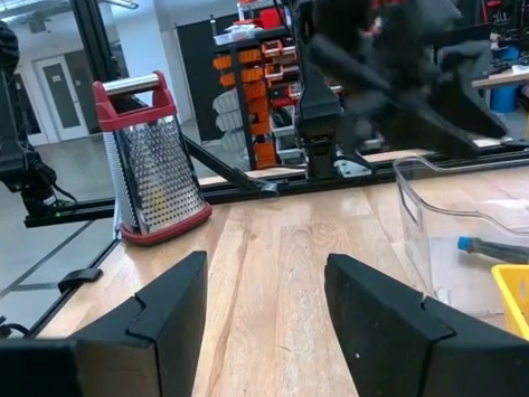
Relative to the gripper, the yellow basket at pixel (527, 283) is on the right.
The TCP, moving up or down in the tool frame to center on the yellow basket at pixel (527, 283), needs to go 97 mm down.
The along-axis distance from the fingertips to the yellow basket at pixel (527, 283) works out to 138 mm.
